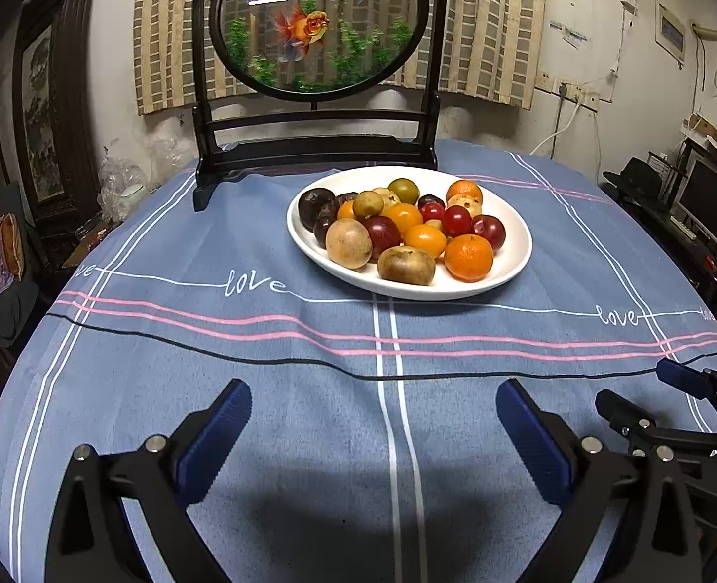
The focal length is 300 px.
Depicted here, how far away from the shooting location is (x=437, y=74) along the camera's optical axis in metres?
0.343

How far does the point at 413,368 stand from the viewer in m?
0.203

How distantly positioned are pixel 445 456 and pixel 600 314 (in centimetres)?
22.1

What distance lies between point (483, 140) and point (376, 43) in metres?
0.832

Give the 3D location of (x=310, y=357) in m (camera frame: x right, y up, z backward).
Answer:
(-0.032, -0.044, -0.197)

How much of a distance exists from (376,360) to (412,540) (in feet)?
0.404

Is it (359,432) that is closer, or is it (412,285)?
(359,432)

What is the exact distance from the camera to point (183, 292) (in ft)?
0.812

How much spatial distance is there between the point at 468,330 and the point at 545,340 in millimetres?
72

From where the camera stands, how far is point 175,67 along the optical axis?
689mm

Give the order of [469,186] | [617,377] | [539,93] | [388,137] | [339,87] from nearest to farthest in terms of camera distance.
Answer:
1. [617,377]
2. [469,186]
3. [339,87]
4. [388,137]
5. [539,93]

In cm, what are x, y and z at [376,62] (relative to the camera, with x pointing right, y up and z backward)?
(2.1, 31.8, -33.3)

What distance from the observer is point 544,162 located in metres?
0.532

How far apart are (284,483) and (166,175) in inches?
52.62

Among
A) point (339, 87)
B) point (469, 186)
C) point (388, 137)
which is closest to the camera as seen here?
point (469, 186)

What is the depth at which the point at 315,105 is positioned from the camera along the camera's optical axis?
372 millimetres

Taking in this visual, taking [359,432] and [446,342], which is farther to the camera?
[446,342]

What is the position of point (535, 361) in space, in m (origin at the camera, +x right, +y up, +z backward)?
(0.138, -0.055, -0.205)

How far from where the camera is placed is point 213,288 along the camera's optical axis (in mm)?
254

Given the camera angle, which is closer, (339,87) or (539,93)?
(339,87)

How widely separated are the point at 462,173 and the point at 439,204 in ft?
0.622

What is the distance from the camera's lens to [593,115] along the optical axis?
811 mm

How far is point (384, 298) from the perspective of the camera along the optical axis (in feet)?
0.832
